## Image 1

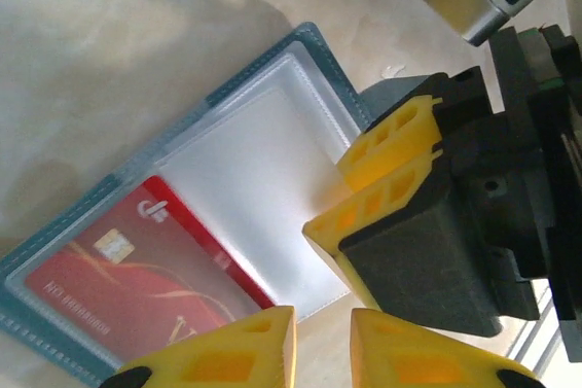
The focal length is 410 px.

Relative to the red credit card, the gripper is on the right.
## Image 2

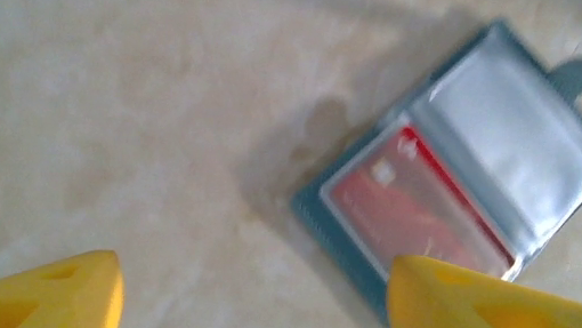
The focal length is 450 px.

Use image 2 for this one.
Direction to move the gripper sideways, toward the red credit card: right.
